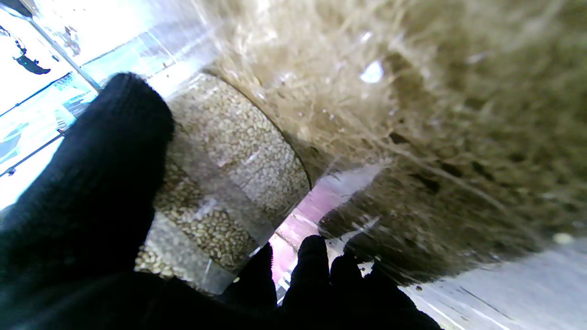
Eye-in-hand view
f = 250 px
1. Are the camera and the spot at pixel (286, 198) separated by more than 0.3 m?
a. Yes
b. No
b
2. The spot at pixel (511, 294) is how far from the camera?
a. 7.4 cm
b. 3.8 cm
a
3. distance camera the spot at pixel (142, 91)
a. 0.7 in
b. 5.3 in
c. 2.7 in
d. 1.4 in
c
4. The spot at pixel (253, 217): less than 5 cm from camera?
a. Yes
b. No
b
